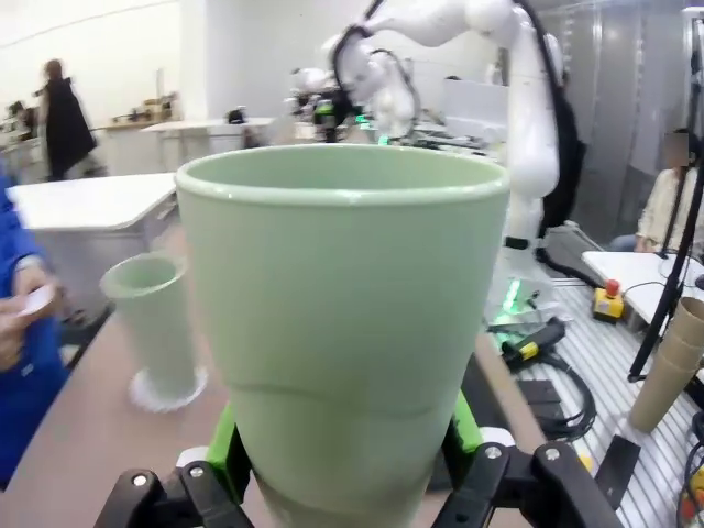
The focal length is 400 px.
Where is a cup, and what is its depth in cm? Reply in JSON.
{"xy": [343, 259], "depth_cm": 5.9}
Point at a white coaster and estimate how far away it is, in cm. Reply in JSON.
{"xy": [143, 396], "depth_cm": 41.1}
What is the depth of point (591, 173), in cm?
341.6
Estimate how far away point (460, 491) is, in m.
0.08
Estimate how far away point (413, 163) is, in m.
0.11
